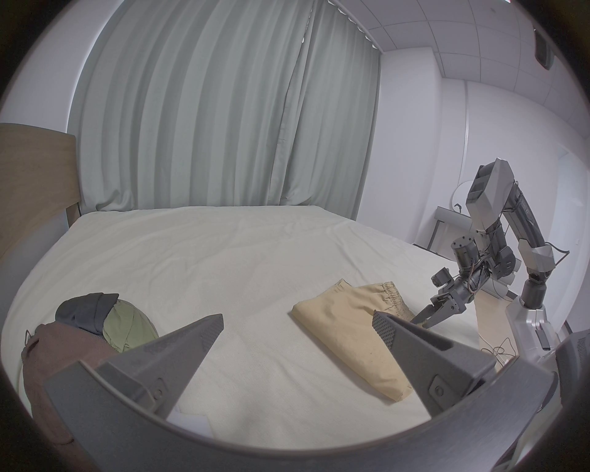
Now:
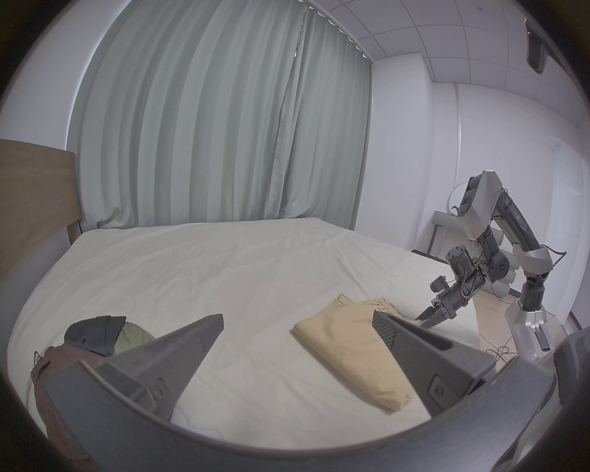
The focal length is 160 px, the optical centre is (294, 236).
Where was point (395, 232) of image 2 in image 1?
[396, 225]
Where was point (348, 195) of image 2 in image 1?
[351, 185]
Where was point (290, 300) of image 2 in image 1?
[289, 282]
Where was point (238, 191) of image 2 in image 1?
[239, 176]
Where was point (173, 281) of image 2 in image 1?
[170, 260]
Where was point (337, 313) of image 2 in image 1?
[337, 296]
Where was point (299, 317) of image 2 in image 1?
[298, 299]
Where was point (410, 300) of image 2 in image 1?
[412, 290]
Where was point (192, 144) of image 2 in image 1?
[194, 126]
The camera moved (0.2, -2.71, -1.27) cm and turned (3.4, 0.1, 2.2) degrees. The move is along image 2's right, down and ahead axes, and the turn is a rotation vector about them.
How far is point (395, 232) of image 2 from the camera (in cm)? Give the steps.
Match in image 1: (396, 225)
Lens distortion: too large to triangulate
Depth by eye ≈ 195.0 cm
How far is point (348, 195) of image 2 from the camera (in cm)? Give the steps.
Match in image 1: (351, 185)
Lens distortion: small
Corrected for the turn = (351, 185) rotated by (-3.4, -0.1, -2.2) degrees = (348, 193)
Shift in y = 193 − 195 = -2 px, too small to triangulate
Depth by eye ≈ 194.7 cm
